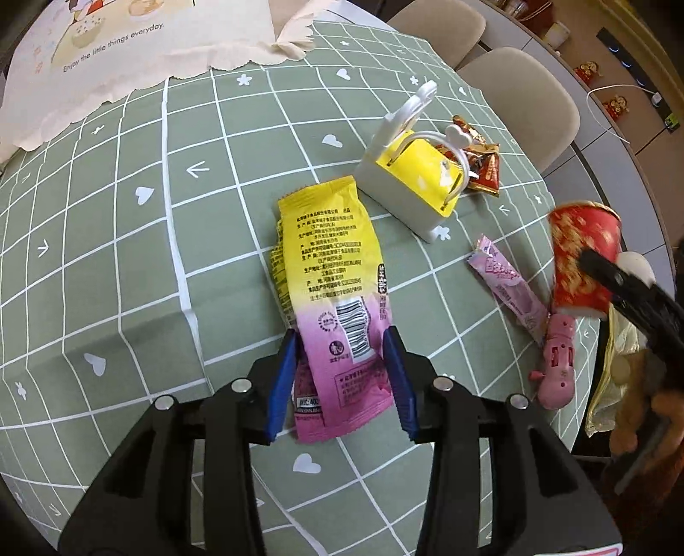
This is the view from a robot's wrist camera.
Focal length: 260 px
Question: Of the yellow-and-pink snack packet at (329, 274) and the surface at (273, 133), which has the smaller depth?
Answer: The yellow-and-pink snack packet at (329, 274)

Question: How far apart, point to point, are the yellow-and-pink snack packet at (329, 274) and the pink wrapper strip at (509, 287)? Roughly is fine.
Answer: Roughly 148 millimetres

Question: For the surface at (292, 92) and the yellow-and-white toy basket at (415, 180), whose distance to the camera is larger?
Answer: The surface at (292, 92)

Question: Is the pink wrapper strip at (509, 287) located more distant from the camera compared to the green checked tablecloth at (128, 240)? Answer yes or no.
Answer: Yes

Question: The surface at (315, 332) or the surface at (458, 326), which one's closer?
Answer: The surface at (315, 332)

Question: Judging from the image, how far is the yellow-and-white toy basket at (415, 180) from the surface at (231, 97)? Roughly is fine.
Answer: Roughly 163 millimetres

